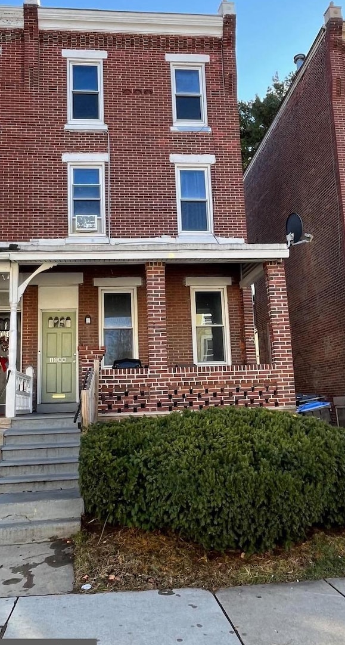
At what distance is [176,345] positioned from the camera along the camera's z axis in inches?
438

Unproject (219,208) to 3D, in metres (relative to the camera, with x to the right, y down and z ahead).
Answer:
(1.12, -2.70, 11.75)

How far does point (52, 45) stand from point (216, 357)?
8.36 metres

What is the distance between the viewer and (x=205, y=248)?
945cm

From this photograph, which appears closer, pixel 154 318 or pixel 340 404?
pixel 154 318

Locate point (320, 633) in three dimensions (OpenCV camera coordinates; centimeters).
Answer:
(110, 232, 371)

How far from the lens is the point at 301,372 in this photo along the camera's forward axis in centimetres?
1429

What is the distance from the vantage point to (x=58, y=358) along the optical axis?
36.1 ft

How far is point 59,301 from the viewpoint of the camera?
11.0 metres

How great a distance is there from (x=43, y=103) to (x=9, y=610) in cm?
1073

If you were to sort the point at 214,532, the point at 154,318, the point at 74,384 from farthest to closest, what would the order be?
the point at 74,384
the point at 154,318
the point at 214,532

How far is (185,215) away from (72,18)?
5.37 metres

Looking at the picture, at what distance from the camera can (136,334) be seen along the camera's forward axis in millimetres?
11148

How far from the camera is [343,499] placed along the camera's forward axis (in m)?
5.47

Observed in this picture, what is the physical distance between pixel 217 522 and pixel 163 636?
1381 mm

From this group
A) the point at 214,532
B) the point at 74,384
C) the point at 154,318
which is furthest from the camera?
the point at 74,384

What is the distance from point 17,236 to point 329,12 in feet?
29.9

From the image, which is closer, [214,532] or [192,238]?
[214,532]

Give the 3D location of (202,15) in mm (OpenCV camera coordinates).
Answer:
(722, -7438, 11989)

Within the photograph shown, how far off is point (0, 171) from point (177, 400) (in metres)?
6.66

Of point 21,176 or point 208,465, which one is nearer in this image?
point 208,465

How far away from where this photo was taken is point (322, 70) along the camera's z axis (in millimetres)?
12578

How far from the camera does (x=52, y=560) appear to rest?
520 centimetres
